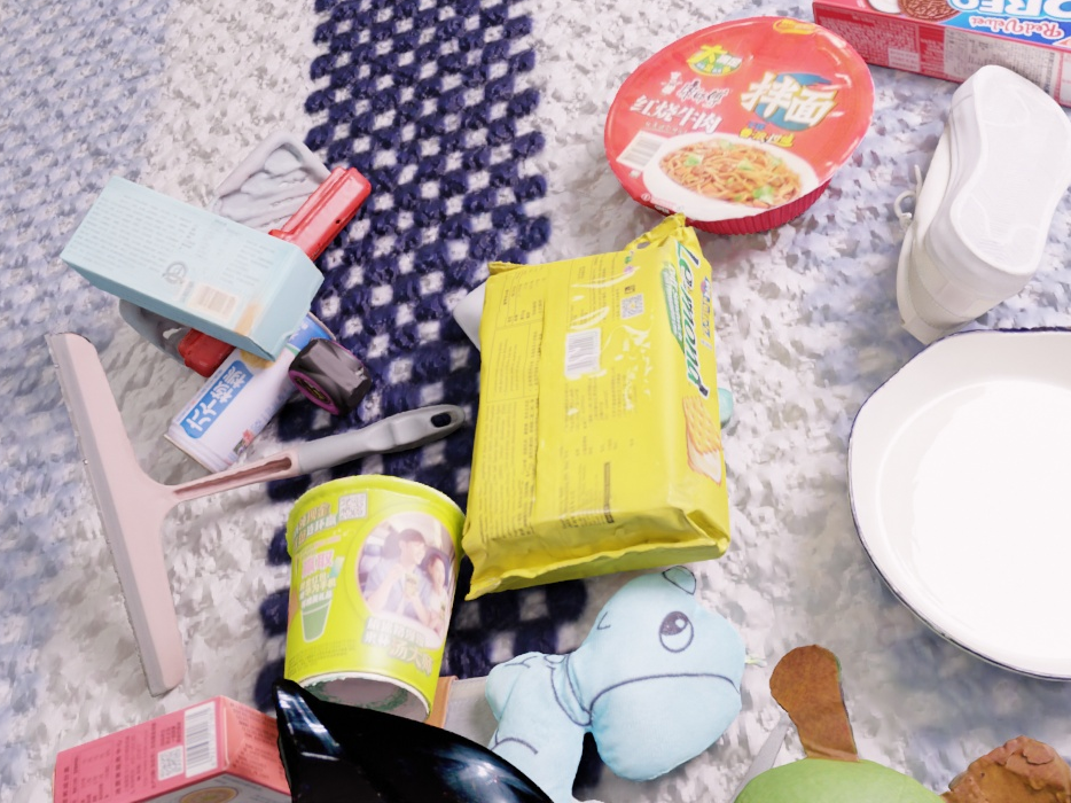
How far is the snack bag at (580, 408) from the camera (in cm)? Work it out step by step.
Edges: (663, 220), (663, 567)
Physical size ≈ 21.6 cm
Apparent size = 567 − 220 = 347 px
Focal length ≈ 1050 px
Depth = focal length × physical size / apparent size = 1050 × 21.6 / 347 = 65.4 cm
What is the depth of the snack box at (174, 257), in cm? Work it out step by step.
Edges: (81, 220), (308, 312)
Physical size ≈ 17.6 cm
Apparent size = √((308 − 81)² + (312 − 220)²) = 245 px
Depth = focal length × physical size / apparent size = 1050 × 17.6 / 245 = 75.4 cm
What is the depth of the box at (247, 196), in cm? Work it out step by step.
Edges: (319, 158), (155, 347)
Physical size ≈ 19.7 cm
Apparent size = √((319 − 155)² + (347 − 158)²) = 250 px
Depth = focal length × physical size / apparent size = 1050 × 19.7 / 250 = 82.7 cm
